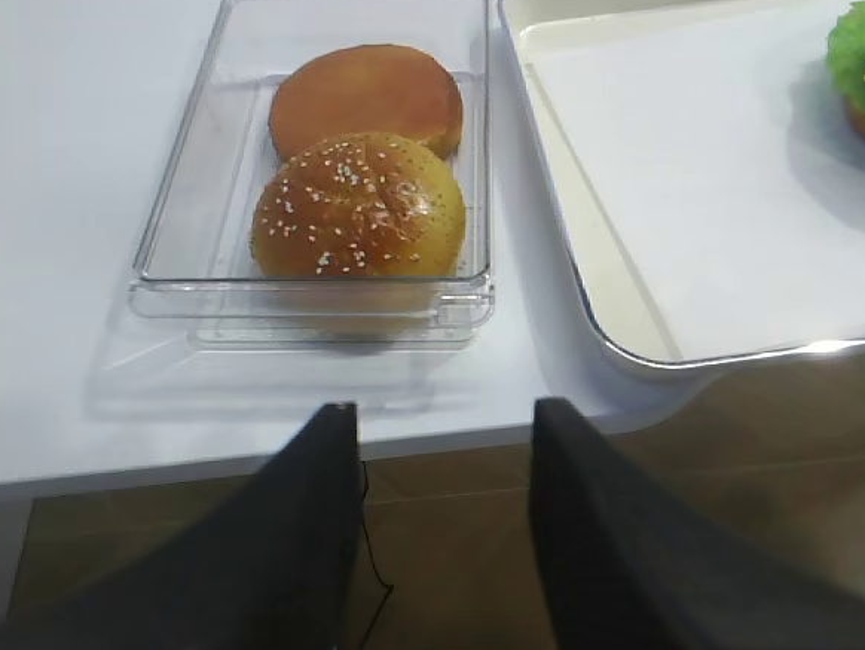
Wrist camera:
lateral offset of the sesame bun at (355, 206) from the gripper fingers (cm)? About 3.1 centimetres to the left, I think.
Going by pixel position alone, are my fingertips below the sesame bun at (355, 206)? Yes.
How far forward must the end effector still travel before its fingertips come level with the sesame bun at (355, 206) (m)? 0.184 metres.
